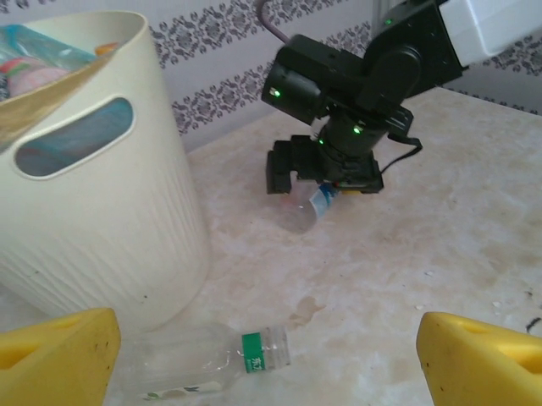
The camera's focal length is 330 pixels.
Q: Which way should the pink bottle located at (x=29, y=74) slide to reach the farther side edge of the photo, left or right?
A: right
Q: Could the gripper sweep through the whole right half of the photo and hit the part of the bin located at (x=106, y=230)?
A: no
